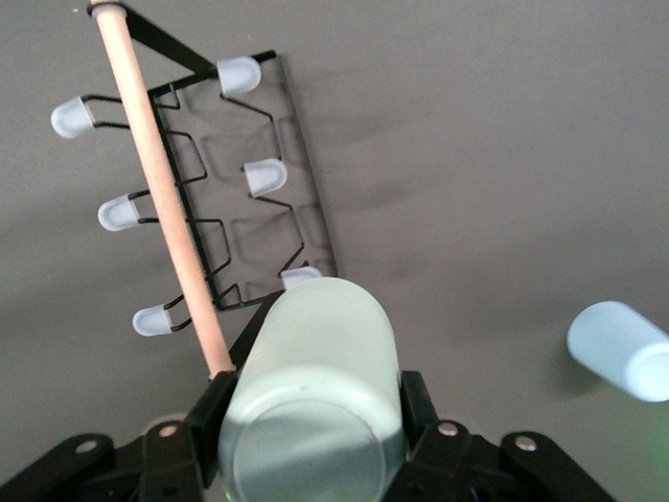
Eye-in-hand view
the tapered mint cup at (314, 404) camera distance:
12 centimetres.
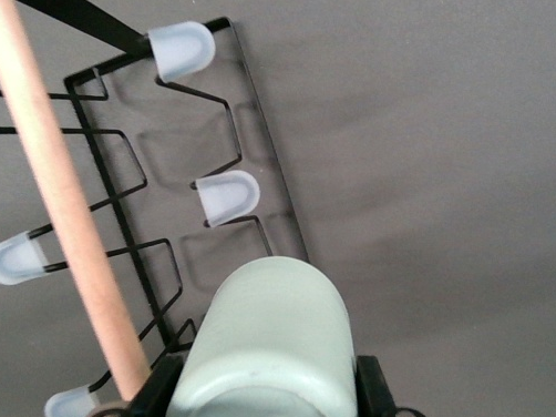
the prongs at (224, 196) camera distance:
18 centimetres.
